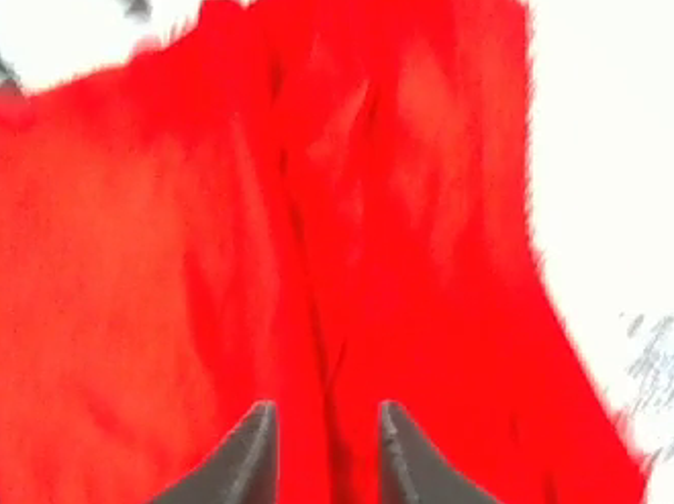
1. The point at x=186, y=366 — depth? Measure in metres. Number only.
0.294
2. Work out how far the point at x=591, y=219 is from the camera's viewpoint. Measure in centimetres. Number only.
25.4
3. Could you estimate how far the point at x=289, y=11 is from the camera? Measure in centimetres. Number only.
29.5
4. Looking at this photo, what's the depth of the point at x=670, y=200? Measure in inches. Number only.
9.6
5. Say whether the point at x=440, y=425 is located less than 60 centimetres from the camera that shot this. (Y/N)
Y
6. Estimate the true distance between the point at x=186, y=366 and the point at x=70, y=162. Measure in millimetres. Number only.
100
